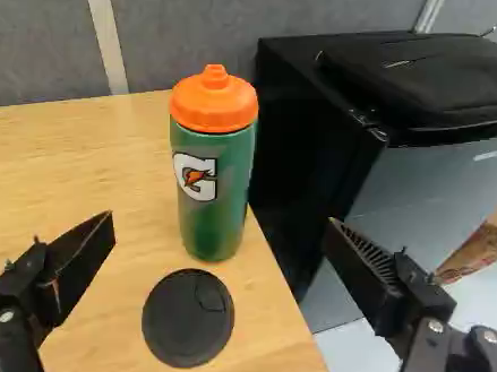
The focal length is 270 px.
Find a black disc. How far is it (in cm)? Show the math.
Position in the image: (189, 305)
Edges: (143, 318), (233, 318)
Span in pixels = 233 - 143 = 90 px
Actual span ≈ 8.6 cm
Distance = focal length × actual span / span in pixels = 270 × 8.6 / 90 = 25.8 cm
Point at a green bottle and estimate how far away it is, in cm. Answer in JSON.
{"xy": [214, 104], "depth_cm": 18.0}
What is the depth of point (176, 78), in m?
0.63
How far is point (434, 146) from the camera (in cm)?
34.5
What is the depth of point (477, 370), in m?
0.10
